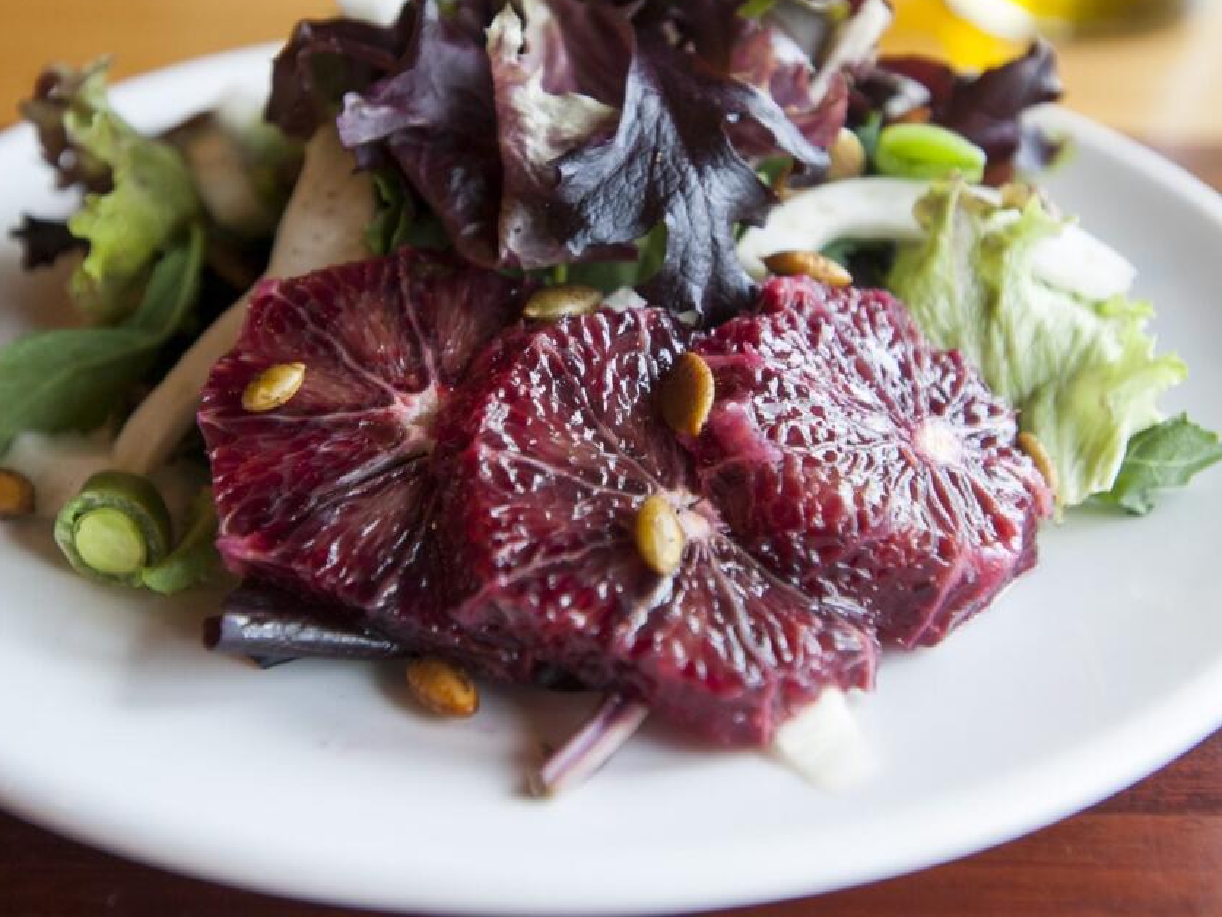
the salad depth estimate: 11.5 in.
camera range to the leafy green at column 1035, row 335: 12.6 in.
the blood orange slice at column 584, row 554 z distance from camera: 10.8 in.
the white fennel slice at column 900, row 225 camera range: 13.2 in.
